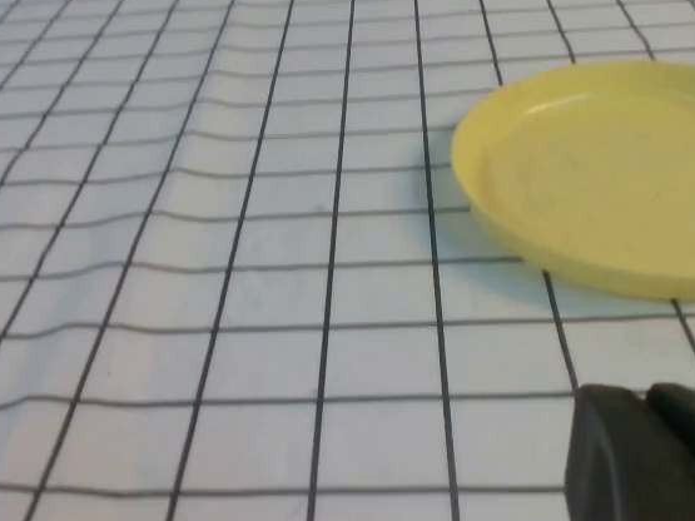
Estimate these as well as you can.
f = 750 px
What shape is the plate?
Round, with a raised rim
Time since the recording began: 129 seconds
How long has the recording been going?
129 seconds
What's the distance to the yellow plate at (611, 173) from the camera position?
0.384 metres
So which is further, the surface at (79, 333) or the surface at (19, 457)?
The surface at (79, 333)
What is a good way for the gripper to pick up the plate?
Grip it gently by the rim and keep it level while lifting.
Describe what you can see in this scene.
A yellow plate sits on a white surface marked with a grid of dark lines, and it is cut off by the right edge of the photo. Part of a dark gripper shows in the lower right corner. The grid lines look wavy on the left side.
